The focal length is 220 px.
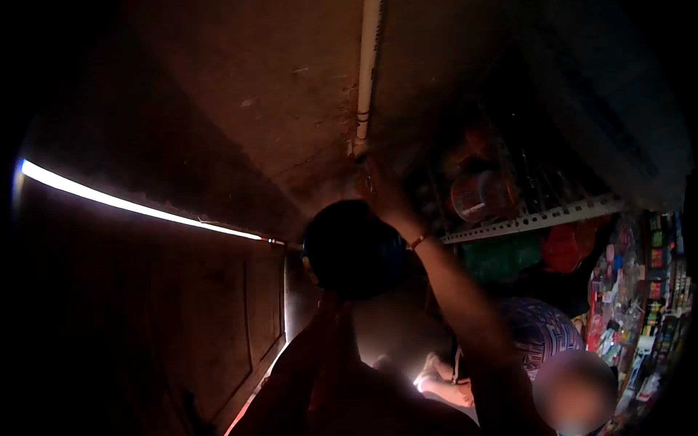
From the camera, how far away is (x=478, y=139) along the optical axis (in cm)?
42.1

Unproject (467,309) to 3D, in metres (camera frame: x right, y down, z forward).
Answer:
(0.151, 0.116, 0.277)

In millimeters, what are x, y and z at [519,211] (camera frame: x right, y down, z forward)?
(285, -29, 330)

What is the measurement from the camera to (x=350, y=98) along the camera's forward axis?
320 mm

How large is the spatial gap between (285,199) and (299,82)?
1.568 feet

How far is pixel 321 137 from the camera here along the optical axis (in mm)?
420

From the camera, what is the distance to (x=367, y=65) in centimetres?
23.0

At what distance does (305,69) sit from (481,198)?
0.447 metres

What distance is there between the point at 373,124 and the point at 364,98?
11.9 cm

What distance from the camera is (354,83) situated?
284mm

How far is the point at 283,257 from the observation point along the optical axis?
4.110 ft

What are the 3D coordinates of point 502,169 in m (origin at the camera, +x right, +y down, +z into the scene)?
(0.264, -0.108, 0.350)

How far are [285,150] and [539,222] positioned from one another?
1.622 feet

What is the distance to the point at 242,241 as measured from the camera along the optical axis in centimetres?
69.4

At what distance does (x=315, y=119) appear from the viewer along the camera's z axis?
0.350m

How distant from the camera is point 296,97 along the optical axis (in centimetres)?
27.6
